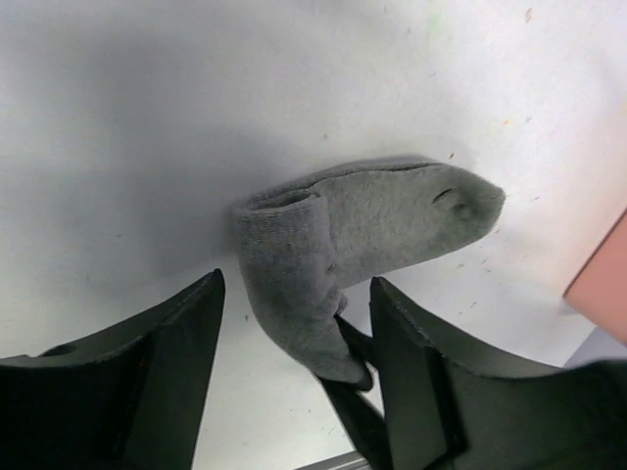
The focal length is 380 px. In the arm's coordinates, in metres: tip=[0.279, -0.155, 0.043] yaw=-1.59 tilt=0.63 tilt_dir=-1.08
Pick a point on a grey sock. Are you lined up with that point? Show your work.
Grey sock: at (343, 225)
Going straight down, the gripper lands at: (287, 272)
Gap right in the image ~ 0.042 m
Gap up in the image ~ -0.002 m
Image right, in the arm's axes = (cos(yaw), sin(yaw)) = (cos(-1.59), sin(-1.59)) = (-0.019, -1.000)
Image up, in the arm's axes = (-sin(yaw), cos(yaw)) = (1.000, -0.019)
Move = gap right * image right + gap up * image up = 0.042 * (-0.019, -1.000) + (-0.002) * (1.000, -0.019) = (-0.003, -0.042) m
New position = tip + move = (0.279, -0.155) + (-0.003, -0.042) = (0.276, -0.197) m
Distance to move = sqrt((-0.003)**2 + (-0.042)**2) = 0.042 m
Lined up (within 0.02 m)? 0.042 >= 0.02, so no
